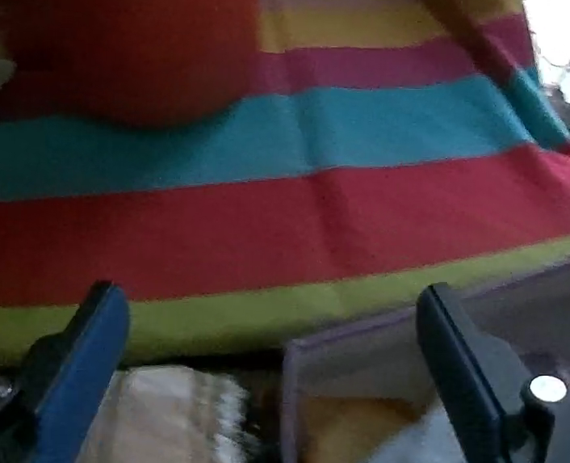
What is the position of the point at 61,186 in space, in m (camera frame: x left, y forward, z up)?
(0.131, 0.271, 0.023)

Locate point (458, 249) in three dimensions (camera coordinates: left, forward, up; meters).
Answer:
(-0.094, 0.262, -0.012)

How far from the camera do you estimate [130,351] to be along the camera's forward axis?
23.5cm

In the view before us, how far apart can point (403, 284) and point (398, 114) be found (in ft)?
0.380

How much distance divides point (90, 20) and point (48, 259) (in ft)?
0.420

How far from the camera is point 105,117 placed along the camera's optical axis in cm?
28.2

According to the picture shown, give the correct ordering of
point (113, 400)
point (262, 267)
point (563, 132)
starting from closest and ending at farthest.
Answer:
1. point (113, 400)
2. point (262, 267)
3. point (563, 132)

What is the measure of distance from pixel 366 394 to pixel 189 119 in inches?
7.38

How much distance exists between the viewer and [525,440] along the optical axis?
2.85 inches

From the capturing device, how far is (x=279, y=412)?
216 mm

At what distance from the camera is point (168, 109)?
0.272m

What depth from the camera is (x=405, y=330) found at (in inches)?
9.49

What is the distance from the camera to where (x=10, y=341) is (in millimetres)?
228

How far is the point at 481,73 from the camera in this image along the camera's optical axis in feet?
1.061

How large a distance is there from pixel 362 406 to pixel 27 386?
217 millimetres

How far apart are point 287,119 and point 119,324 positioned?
0.213 m

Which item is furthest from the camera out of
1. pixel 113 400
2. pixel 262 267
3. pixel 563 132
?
pixel 563 132

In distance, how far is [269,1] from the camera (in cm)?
36.0

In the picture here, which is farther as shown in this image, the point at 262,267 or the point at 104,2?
the point at 262,267

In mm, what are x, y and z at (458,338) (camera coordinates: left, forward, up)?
(-36, 98, -23)

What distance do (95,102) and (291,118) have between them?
0.120 m

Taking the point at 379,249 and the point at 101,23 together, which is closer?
the point at 101,23

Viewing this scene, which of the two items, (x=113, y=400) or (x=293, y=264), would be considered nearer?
(x=113, y=400)
